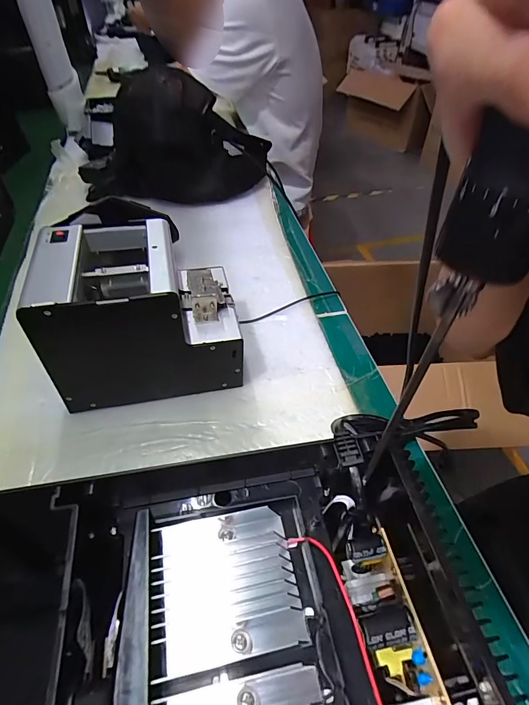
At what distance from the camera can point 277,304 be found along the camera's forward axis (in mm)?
534

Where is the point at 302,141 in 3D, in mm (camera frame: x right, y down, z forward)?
(102, -576, 1065)

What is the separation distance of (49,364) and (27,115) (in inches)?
37.30

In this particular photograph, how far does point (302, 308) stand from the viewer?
0.52 m

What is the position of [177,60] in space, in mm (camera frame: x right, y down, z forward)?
(-343, -1153, 1536)

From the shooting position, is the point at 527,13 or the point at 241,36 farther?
the point at 241,36

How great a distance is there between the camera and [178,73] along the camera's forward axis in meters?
0.64

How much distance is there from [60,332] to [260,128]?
0.92 m

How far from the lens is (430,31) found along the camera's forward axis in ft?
0.39

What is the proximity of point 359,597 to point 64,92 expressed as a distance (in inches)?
43.52

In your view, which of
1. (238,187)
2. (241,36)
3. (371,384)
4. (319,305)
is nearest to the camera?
(371,384)

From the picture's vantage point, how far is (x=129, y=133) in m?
0.65

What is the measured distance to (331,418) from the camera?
1.336ft

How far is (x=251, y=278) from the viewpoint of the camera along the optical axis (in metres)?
0.56

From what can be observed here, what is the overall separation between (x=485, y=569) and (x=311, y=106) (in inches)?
42.29

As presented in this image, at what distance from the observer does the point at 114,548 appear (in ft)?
0.80

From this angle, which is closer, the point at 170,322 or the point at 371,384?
the point at 170,322

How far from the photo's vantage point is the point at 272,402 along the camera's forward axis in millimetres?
418

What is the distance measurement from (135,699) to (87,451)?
0.803 feet

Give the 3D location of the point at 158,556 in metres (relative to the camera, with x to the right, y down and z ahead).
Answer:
(-0.056, 0.107, 0.204)

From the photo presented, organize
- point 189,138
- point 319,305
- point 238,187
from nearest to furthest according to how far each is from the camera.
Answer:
point 319,305
point 189,138
point 238,187

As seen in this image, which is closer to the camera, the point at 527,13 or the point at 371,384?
the point at 527,13

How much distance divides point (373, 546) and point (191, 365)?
23.3 cm
